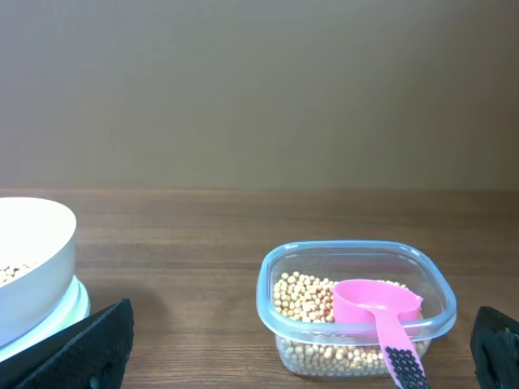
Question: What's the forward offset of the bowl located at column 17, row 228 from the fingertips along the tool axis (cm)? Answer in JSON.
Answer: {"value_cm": 22.0}

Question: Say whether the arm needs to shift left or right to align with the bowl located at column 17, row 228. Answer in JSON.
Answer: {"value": "left"}

